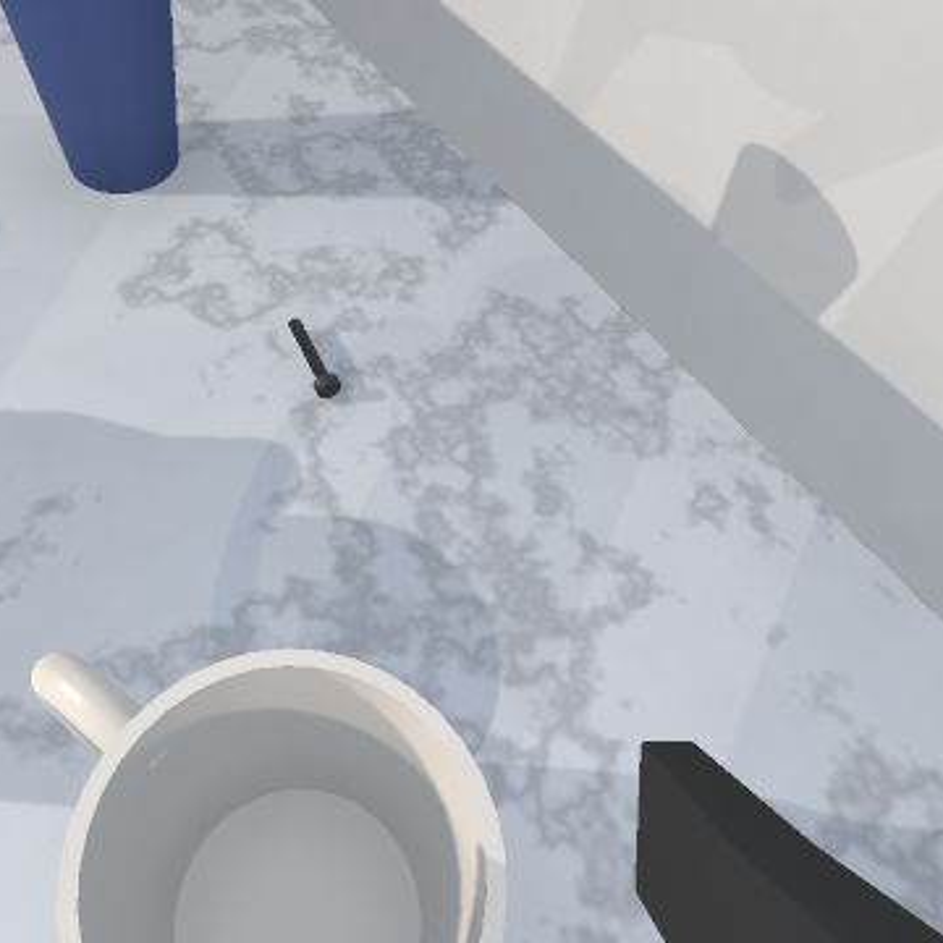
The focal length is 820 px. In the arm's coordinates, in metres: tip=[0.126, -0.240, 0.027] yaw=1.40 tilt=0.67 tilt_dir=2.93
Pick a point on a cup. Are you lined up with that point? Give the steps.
Cup: pixel (103, 85)
Where the gripper would land, going straight down: (292, 909)
Gap right in the image ≈ -0.081 m
Gap up in the image ≈ 0.267 m
Image right, in the arm's axes = (cos(yaw), sin(yaw)) = (cos(1.40), sin(1.40)) = (0.170, 0.985)
Image up, in the arm's axes = (-sin(yaw), cos(yaw)) = (-0.985, 0.170)
Move = gap right × image right + gap up × image up = -0.081 × (0.170, 0.985) + 0.267 × (-0.985, 0.170) = (-0.277, -0.034) m
New position = tip + move = (0.126, -0.240) + (-0.277, -0.034) = (-0.151, -0.274) m
Distance to move = √((-0.277)² + (-0.034)²) = 0.279 m
Lined up (within 0.02 m)? 0.279 ≥ 0.02, so no
